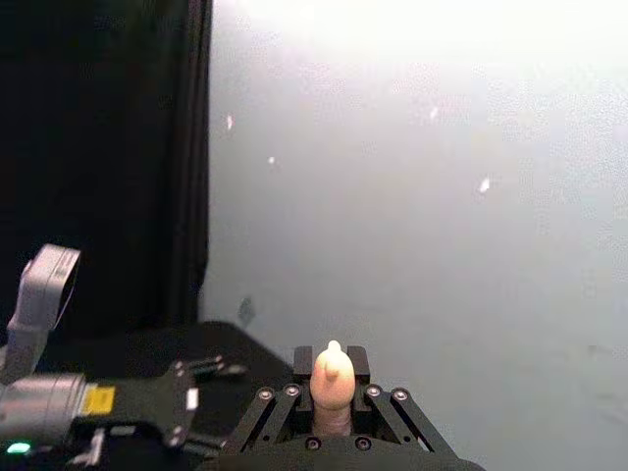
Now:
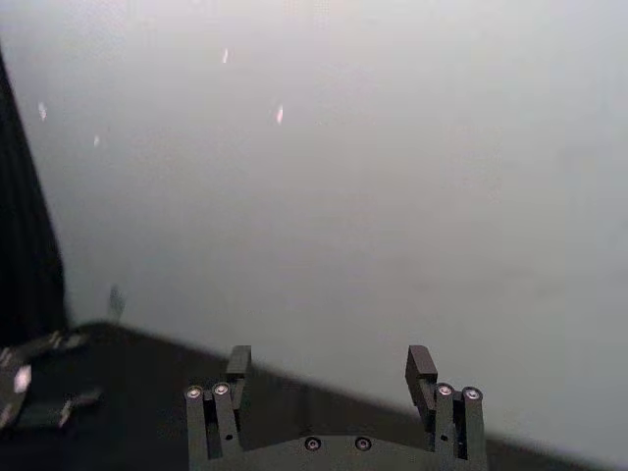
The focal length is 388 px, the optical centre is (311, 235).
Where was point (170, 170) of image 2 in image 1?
[339, 207]
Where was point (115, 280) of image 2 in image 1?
[252, 290]
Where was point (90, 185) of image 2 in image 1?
[254, 199]
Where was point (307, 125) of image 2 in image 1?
[517, 204]
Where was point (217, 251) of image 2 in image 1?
[367, 301]
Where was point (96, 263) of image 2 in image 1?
[238, 269]
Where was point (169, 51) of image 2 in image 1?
[371, 94]
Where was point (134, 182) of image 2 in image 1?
[298, 207]
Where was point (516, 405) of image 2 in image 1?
out of view
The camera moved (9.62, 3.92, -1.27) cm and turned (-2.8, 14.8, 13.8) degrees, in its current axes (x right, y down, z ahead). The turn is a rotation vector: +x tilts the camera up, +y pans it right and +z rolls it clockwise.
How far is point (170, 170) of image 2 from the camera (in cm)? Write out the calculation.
Match in image 1: (339, 207)
Lens distortion: small
Corrected for the turn = (339, 207) rotated by (2.8, -14.8, -13.8) degrees = (229, 194)
Shift in x = 229 - 170 = 59 px
Pixels from centre = 229 - 311 = -82 px
Depth = (focal length * move right - pixels from centre * move ahead) / shift = (388 * 9.62 - (-82) * (-1.27)) / 59 = (3732.56 - 104.14) / 59 = 3628.42 / 59 = 61.5 cm
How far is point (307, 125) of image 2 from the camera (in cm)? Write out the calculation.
Match in image 1: (517, 204)
Lens distortion: small
Corrected for the turn = (517, 204) rotated by (2.8, -14.8, -13.8) degrees = (390, 156)
Shift in x = 390 - 307 = 83 px
Pixels from centre = 390 - 311 = 79 px
Depth = (focal length * move right - pixels from centre * move ahead) / shift = (388 * 9.62 - 79 * (-1.27)) / 83 = (3732.56 - (-100.33)) / 83 = 3832.89 / 83 = 46.2 cm
